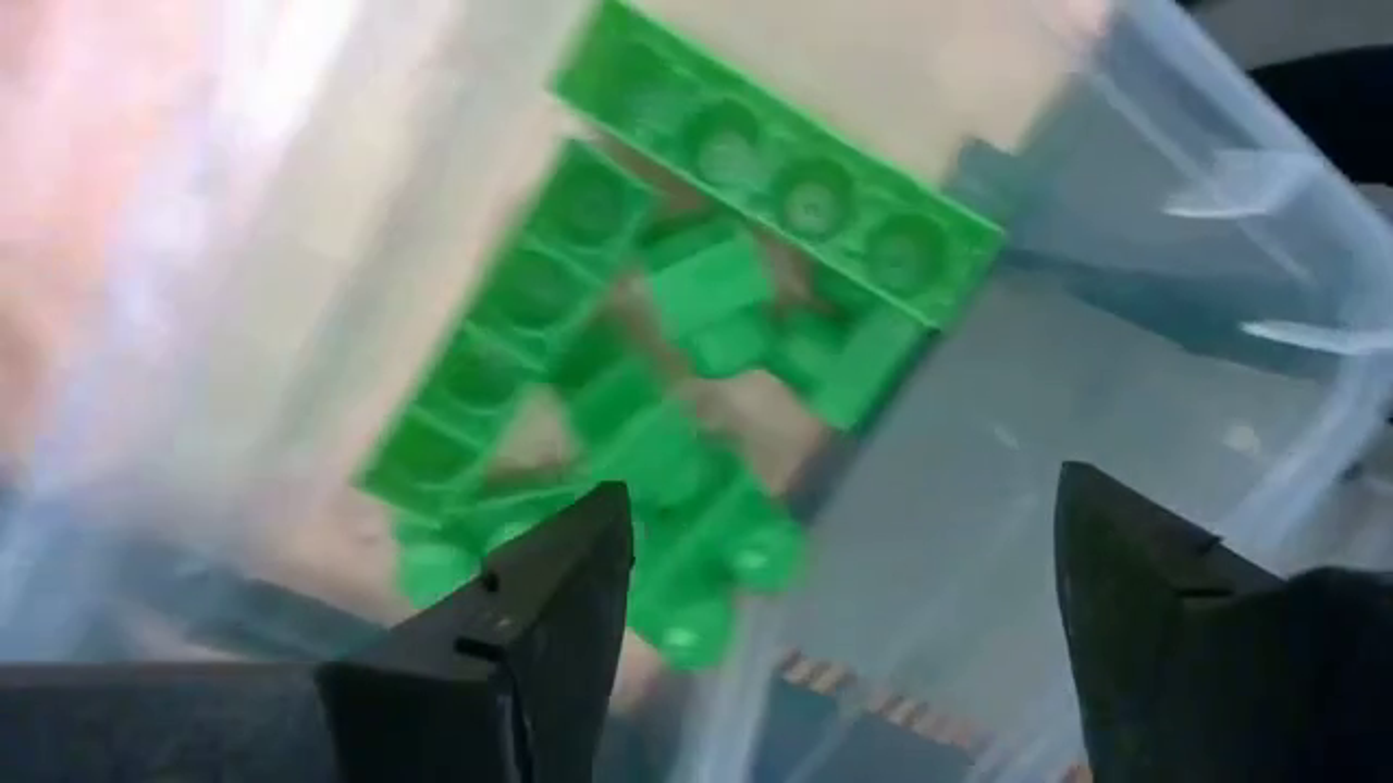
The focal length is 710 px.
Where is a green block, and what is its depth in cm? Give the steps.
Pixel: (669, 98)
Endpoints: (577, 46), (977, 286)
Apparent span = √((977 − 577)² + (286 − 46)²) = 466 px
Real span ≈ 12.9 cm
Depth = focal length × real span / apparent span = 710 × 12.9 / 466 = 19.7 cm
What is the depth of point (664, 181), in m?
0.229
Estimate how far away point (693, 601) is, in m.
0.231
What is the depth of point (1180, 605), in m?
0.067
